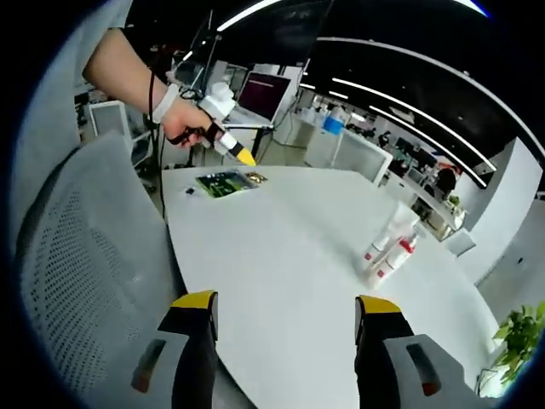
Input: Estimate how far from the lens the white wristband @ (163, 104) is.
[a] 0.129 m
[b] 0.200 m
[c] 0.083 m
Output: b
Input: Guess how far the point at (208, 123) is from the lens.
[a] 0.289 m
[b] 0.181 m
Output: a
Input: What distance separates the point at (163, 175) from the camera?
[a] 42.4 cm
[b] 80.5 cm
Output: a
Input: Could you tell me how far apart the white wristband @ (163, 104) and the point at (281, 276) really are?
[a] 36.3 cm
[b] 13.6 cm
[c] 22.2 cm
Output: a
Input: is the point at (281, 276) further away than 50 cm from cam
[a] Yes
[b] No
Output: b
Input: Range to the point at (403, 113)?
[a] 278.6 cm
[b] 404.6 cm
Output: b
